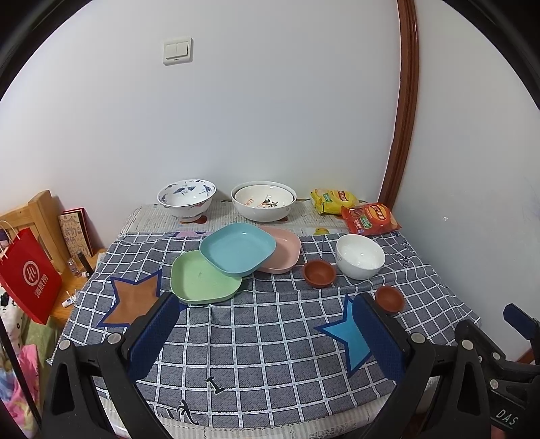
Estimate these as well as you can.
How broad is the blue plate located at x=237, y=249?
=> 130 mm
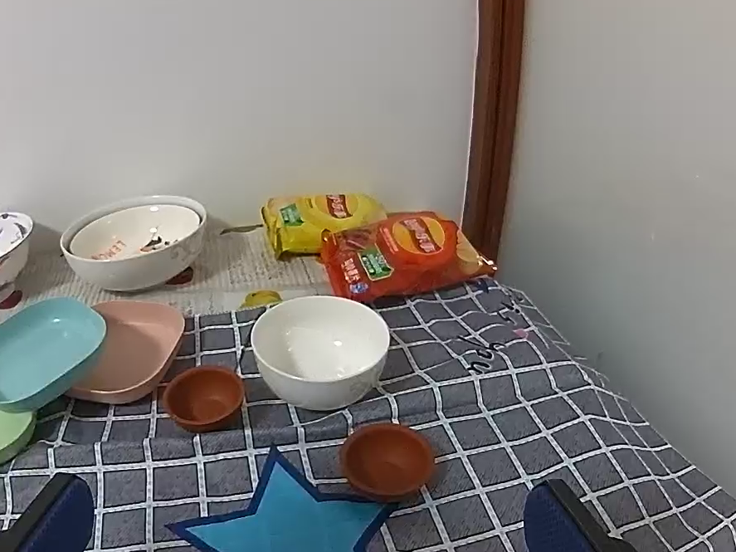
How broad is the white bowl located at x=319, y=350?
=> 118 mm
